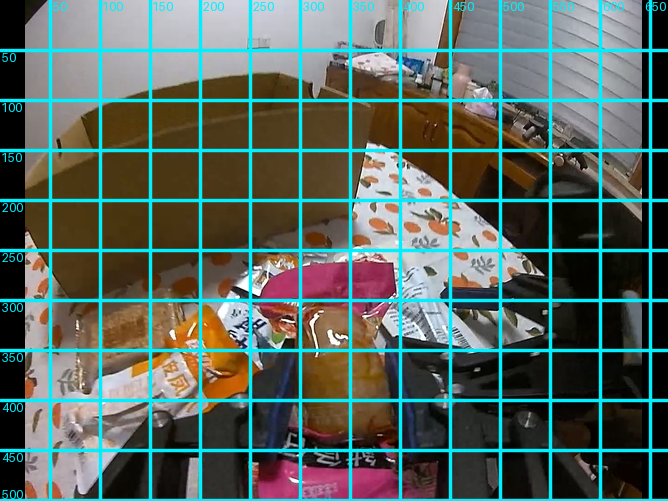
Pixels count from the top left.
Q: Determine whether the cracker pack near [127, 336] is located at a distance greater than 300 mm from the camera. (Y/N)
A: N
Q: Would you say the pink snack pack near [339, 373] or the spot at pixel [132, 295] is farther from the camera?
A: the spot at pixel [132, 295]
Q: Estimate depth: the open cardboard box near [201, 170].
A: approximately 185 mm
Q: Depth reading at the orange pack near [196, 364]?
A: approximately 138 mm
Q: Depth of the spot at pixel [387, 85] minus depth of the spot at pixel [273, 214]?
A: approximately 1296 mm
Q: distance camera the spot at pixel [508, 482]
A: approximately 46 mm
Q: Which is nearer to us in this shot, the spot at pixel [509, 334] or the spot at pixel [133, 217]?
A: the spot at pixel [133, 217]
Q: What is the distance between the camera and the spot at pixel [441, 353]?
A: approximately 148 mm
